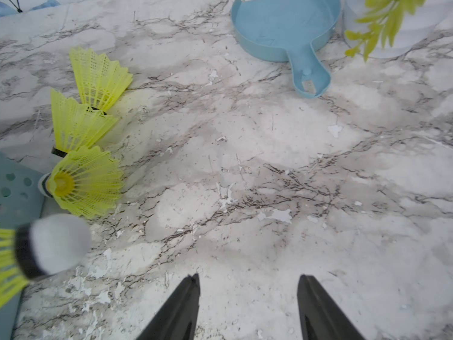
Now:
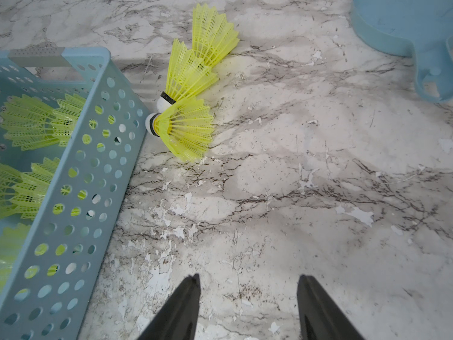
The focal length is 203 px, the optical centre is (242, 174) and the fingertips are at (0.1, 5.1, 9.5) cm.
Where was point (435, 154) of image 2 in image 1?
[328, 140]
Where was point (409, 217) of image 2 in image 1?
[320, 203]
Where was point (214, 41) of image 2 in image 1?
[102, 82]
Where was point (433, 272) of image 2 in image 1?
[348, 246]
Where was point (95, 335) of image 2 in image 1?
out of view
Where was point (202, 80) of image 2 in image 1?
[97, 125]
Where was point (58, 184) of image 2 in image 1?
out of view
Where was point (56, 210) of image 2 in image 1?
out of view
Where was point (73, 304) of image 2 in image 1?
out of view
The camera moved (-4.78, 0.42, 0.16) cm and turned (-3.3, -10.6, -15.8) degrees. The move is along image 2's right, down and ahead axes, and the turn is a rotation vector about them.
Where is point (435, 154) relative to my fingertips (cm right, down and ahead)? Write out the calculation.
Same point in image 1: (328, 140)
Lens distortion: small
Without the rotation = (328, 140) rotated by (3.3, 10.6, 15.8) degrees = (386, 157)
Shift in x = 386 - 435 = -49 px
Pixels from centre = 386 - 242 = 144 px
Depth = (focal length * move right - pixels from centre * move ahead) / shift = (203 * (-4.78) - 144 * 0.16) / (-49) = (-970.34 - 23.04) / (-49) = -993.38 / (-49) = 20.3 cm
Right of the camera = (x - centre x) * depth / focal length = (435 - 242) * 20.3 / 203 = 19.3 cm
Down from the camera = (y - centre y) * depth / focal length = (154 - 174) * 20.3 / 203 = -2.0 cm
From the fingertips = (right, down, depth) - fingertips = (19.3, -2.0, 20.3) - (0.1, 5.1, 9.5) = (19.2, -7.1, 10.8) cm
Between the fingers? no
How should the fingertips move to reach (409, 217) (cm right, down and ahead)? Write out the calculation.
Same point in image 1: (320, 203)
Lens distortion: small
Without the rotation = (320, 203) rotated by (3.3, 10.6, 15.8) degrees = (355, 220)
Shift in x = 355 - 409 = -54 px
Pixels from centre = 355 - 242 = 113 px
Depth = (focal length * move right - pixels from centre * move ahead) / shift = (203 * (-4.78) - 113 * 0.16) / (-54) = (-970.34 - 18.08) / (-54) = -988.42 / (-54) = 18.3 cm
Right of the camera ~ 15.1 cm
Down from the camera ~ 3.6 cm
From the fingertips = (right, down, depth) - fingertips = (15.1, 3.6, 18.3) - (0.1, 5.1, 9.5) = (15.0, -1.5, 8.8) cm
Between the fingers? no
